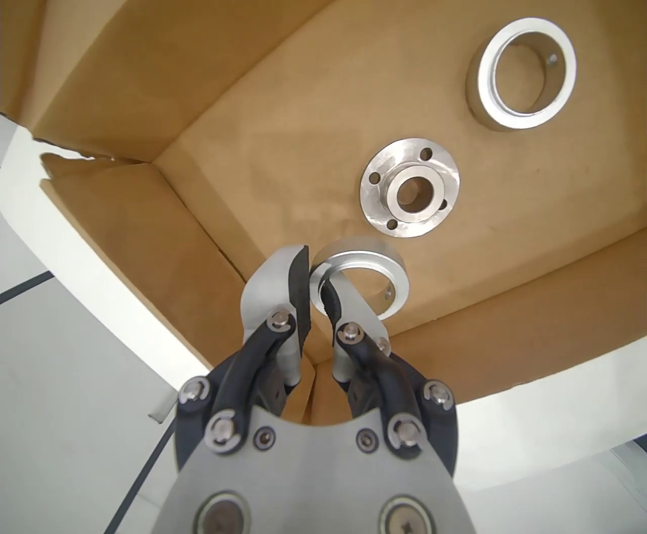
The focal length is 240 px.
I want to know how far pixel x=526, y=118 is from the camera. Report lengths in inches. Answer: About 4.4 inches
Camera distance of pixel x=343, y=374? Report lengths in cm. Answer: About 9.0 centimeters
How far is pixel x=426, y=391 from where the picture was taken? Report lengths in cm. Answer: About 7.4 centimeters
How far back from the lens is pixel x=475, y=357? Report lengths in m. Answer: About 0.144 meters
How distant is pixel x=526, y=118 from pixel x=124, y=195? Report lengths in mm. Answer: About 217 millimeters
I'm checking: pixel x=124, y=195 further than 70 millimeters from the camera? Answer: Yes
